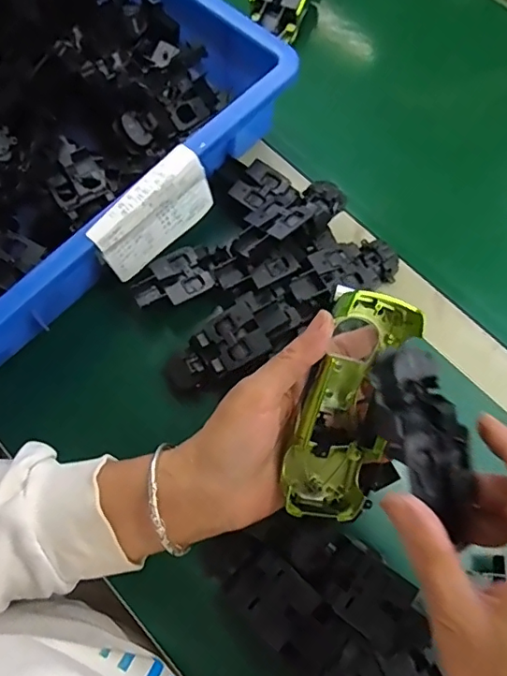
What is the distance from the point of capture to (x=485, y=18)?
71.9 cm

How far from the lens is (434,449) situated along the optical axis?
25.7 cm

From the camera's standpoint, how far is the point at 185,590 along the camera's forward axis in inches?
14.02

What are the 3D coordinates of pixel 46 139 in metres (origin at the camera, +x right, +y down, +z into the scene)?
(-0.170, -0.161, 0.428)

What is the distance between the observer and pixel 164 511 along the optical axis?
0.937 feet

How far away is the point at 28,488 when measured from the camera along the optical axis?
302 mm

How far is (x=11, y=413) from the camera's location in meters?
0.412

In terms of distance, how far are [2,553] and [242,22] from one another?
0.434 meters

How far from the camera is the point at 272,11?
533mm

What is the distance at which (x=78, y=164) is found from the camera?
43.7 cm

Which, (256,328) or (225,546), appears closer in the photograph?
(225,546)

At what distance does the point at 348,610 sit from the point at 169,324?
25.2 centimetres

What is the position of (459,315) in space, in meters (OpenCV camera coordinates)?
(0.167, -0.016, 0.435)

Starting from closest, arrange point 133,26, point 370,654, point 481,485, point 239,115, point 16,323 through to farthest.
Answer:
1. point 481,485
2. point 370,654
3. point 16,323
4. point 239,115
5. point 133,26

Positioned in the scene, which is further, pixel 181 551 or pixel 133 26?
pixel 133 26

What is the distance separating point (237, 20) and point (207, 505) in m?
0.384

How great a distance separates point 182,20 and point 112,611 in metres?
0.504

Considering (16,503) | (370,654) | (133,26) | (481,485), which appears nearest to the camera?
(481,485)

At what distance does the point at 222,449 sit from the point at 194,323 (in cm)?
17.8

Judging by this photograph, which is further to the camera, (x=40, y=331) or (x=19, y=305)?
(x=40, y=331)

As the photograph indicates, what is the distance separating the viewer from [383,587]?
32.9 cm

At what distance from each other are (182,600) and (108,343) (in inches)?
8.46

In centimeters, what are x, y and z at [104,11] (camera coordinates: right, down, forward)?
(-12.9, -27.8, 45.7)
